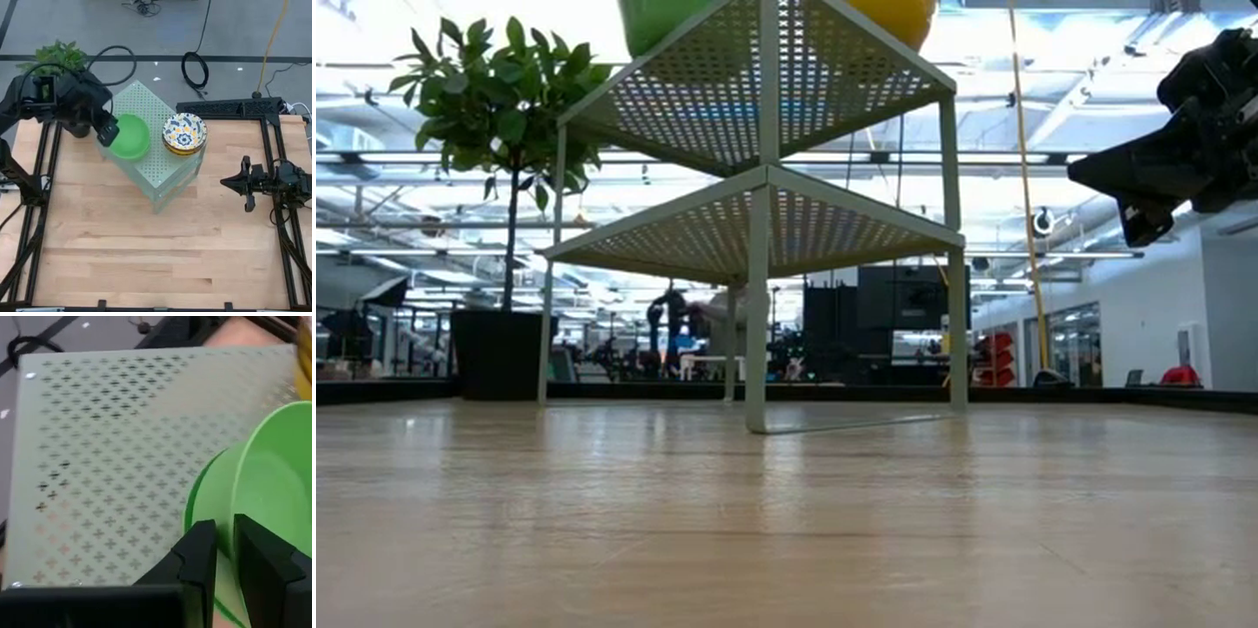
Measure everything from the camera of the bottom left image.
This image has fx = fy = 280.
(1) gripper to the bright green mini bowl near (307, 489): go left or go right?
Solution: right
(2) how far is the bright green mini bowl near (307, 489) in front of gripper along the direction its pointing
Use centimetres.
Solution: 6.1
